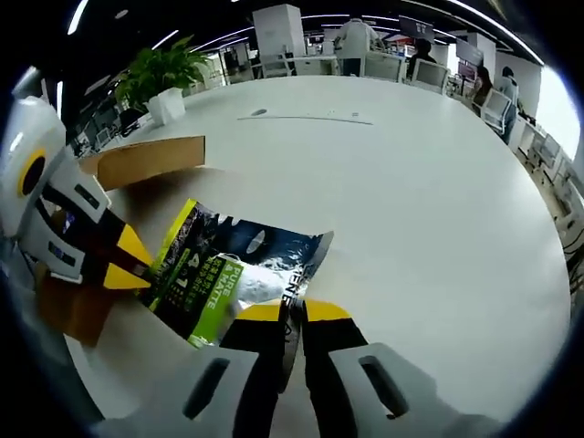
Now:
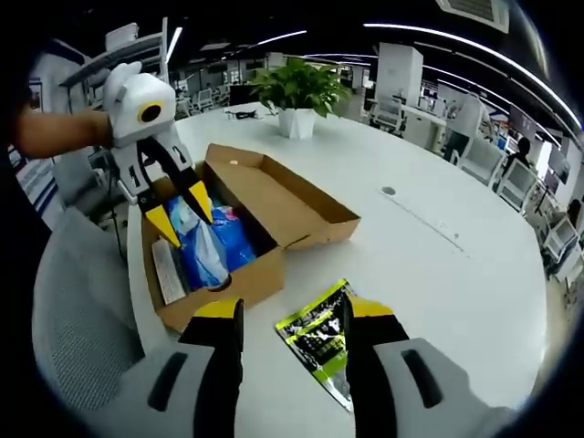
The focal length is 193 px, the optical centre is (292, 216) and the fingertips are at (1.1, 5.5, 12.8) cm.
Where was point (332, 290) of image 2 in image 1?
[182, 218]
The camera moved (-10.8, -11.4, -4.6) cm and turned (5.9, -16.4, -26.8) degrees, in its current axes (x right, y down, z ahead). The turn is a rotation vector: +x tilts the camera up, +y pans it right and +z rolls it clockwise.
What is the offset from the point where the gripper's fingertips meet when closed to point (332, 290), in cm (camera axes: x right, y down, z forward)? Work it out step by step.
Match in image 1: (182, 218)
Lens distortion: too large to triangulate
Depth ≈ 24.9 cm
Right of the camera ≈ 5.5 cm
Down from the camera ≈ 10.3 cm
From the fingertips = (right, down, depth) − fingertips = (5.5, 10.3, 24.9) − (1.1, 5.5, 12.8) = (4.4, 4.8, 12.1) cm
Would closing now pinch that exact spot? no
